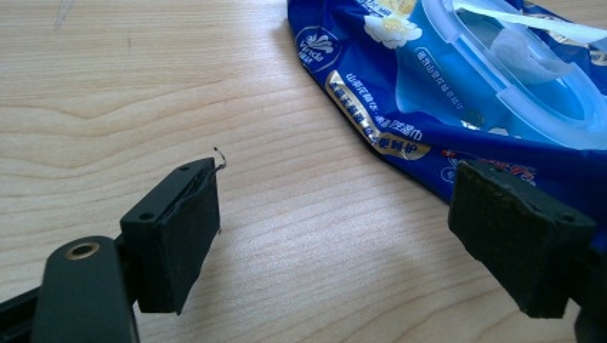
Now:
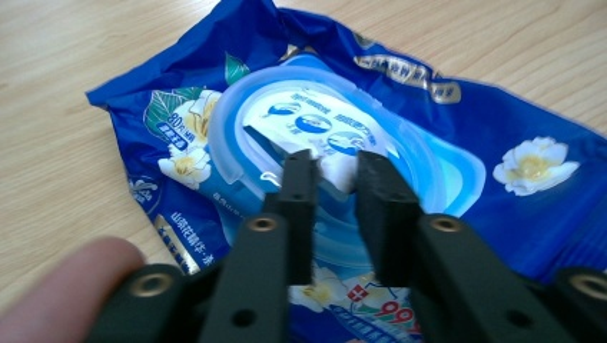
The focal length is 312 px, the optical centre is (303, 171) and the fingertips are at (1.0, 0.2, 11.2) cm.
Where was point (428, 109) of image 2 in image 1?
[587, 65]
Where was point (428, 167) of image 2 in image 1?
[598, 101]
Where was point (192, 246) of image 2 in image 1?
[367, 103]
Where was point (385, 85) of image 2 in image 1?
[541, 40]
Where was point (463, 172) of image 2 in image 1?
out of view
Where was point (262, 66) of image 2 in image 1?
out of view
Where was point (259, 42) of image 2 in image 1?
out of view
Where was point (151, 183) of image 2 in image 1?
[330, 44]
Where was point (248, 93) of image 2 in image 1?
out of view
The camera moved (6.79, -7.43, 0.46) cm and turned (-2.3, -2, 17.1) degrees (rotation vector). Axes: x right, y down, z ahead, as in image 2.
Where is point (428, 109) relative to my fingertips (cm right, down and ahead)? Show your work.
Match in image 1: (587, 65)
Lens distortion: small
Corrected for the turn = (587, 65) rotated by (2.3, 2, -17.1) degrees = (565, -38)
Disparity in y = -38 - 109 = -147 px
Pixels from centre = -38 - 171 = -209 px
Depth = (focal length * move down - pixels from centre * move ahead) / disparity = (312 * (-7.43) - (-209) * 0.46) / (-147) = (-2318.16 - (-96.14)) / (-147) = -2222.02 / (-147) = 15.1 cm
Right of the camera = (x - centre x) * depth / focal length = (428 - 303) * 15.1 / 312 = 6.0 cm
Down from the camera = (y - centre y) * depth / focal length = (109 - 171) * 15.1 / 312 = -3.0 cm
From the fingertips = (right, down, depth) - fingertips = (6.0, -3.0, 15.1) - (1.0, 0.2, 11.2) = (5.0, -3.2, 3.9) cm
Is that point where the fingertips would close? no
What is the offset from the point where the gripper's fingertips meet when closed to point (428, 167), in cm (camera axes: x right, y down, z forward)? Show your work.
Match in image 1: (598, 101)
Lens distortion: small
Corrected for the turn = (598, 101) rotated by (2.3, 2, -17.1) degrees = (586, -5)
Disparity in y = -5 - 167 = -172 px
Pixels from centre = -5 - 171 = -176 px
Depth = (focal length * move down - pixels from centre * move ahead) / disparity = (312 * (-7.43) - (-176) * 0.46) / (-172) = (-2318.16 - (-80.96)) / (-172) = -2237.2 / (-172) = 13.0 cm
Right of the camera = (x - centre x) * depth / focal length = (428 - 303) * 13.0 / 312 = 5.2 cm
Down from the camera = (y - centre y) * depth / focal length = (167 - 171) * 13.0 / 312 = -0.2 cm
From the fingertips = (right, down, depth) - fingertips = (5.2, -0.2, 13.0) - (1.0, 0.2, 11.2) = (4.2, -0.4, 1.8) cm
Is that point where the fingertips would close? no
